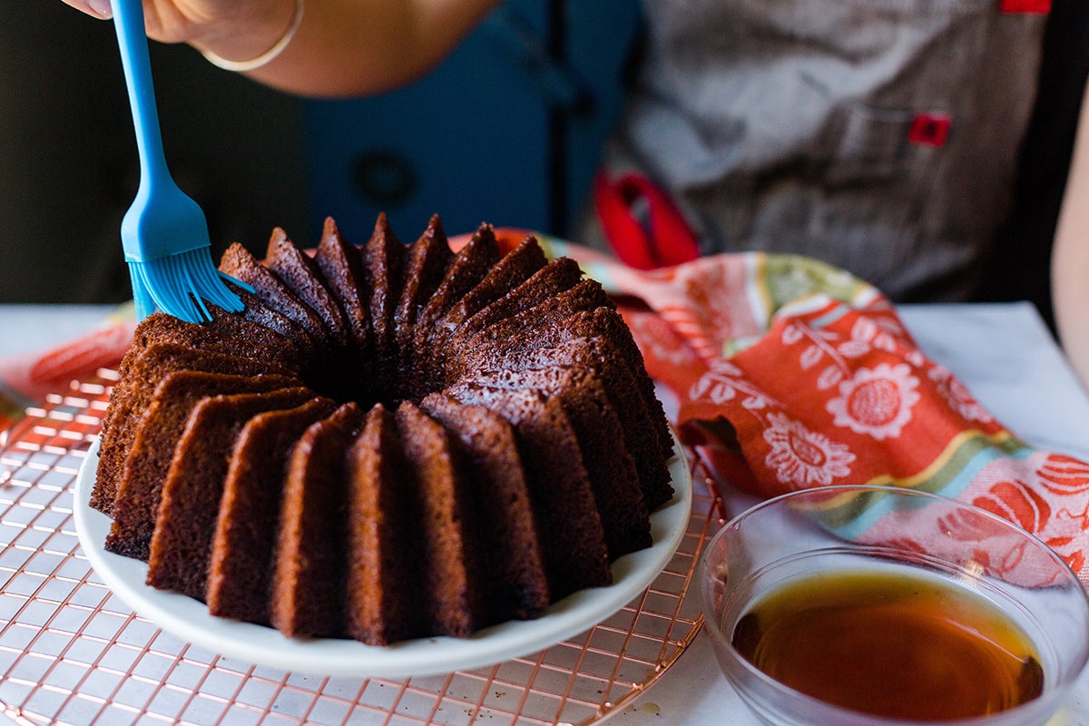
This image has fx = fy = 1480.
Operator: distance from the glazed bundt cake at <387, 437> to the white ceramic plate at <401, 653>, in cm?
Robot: 9.0 centimetres
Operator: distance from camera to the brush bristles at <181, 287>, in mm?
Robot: 703 millimetres
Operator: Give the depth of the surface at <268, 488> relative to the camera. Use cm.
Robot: 61.4 centimetres
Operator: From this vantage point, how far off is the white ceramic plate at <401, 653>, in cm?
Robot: 58.5 centimetres
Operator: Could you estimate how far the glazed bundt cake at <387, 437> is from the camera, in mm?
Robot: 616 millimetres
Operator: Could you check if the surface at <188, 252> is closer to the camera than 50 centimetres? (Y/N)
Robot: N
